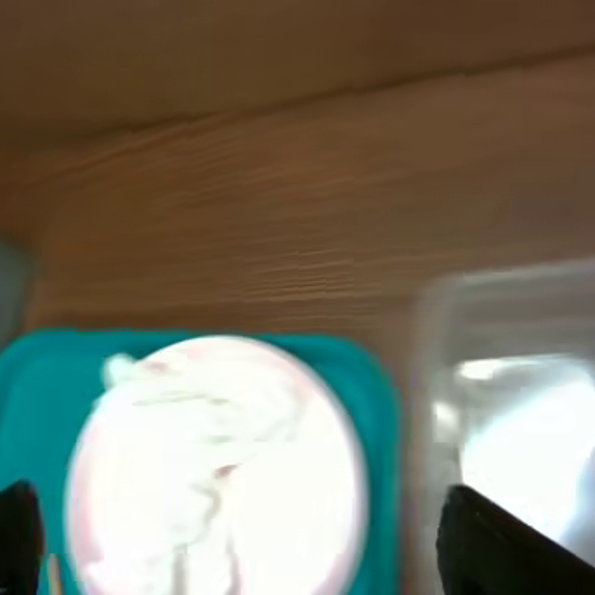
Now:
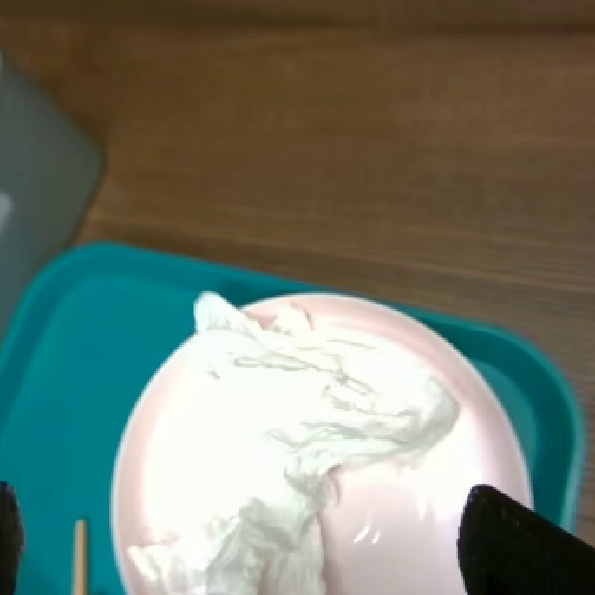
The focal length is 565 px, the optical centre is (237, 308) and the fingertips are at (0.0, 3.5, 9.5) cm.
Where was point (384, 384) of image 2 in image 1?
[248, 398]
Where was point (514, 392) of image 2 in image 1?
[351, 385]
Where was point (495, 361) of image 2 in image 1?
[333, 363]
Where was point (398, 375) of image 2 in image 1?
[258, 389]
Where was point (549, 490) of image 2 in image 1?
[380, 454]
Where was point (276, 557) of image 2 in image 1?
[187, 549]
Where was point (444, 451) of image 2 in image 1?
[297, 439]
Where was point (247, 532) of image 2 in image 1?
[167, 535]
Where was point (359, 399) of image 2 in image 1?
[234, 413]
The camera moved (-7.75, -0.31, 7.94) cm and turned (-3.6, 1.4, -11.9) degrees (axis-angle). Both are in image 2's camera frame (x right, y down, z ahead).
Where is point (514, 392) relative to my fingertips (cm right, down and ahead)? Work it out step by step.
Match in image 1: (351, 385)
Lens distortion: small
With the camera's turn undone = (351, 385) rotated by (3.6, -1.4, 11.9) degrees = (322, 369)
Shift in x = 322 - 514 = -192 px
Pixels from centre = 322 - 237 = 85 px
Depth = (focal length × move right - pixels from centre × move ahead) / shift = (565 × (-7.75) - 85 × 7.94) / (-192) = (-4378.75 - 674.9) / (-192) = -5053.65 / (-192) = 26.3 cm
Right of the camera = (x - centre x) × depth / focal length = (514 - 237) × 26.3 / 565 = 12.9 cm
Down from the camera = (y - centre y) × depth / focal length = (392 - 308) × 26.3 / 565 = 3.9 cm
Offset = (right, down, depth) - fingertips = (12.9, 3.9, 26.3) - (0.0, 3.5, 9.5) = (12.9, 0.4, 16.8) cm
Between the fingers? no
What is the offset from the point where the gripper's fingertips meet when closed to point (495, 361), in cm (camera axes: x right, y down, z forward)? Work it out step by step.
Match in image 1: (333, 363)
Lens distortion: small
With the camera's turn undone = (333, 363) rotated by (3.6, -1.4, 11.9) degrees = (309, 344)
Shift in x = 309 - 495 = -186 px
Pixels from centre = 309 - 237 = 72 px
Depth = (focal length × move right - pixels from centre × move ahead) / shift = (565 × (-7.75) - 72 × 7.94) / (-186) = (-4378.75 - 571.68) / (-186) = -4950.43 / (-186) = 26.6 cm
Right of the camera = (x - centre x) × depth / focal length = (495 - 237) × 26.6 / 565 = 12.1 cm
Down from the camera = (y - centre y) × depth / focal length = (361 - 308) × 26.6 / 565 = 2.5 cm
Offset = (right, down, depth) - fingertips = (12.1, 2.5, 26.6) - (0.0, 3.5, 9.5) = (12.1, -1.0, 17.1) cm
Between the fingers? no
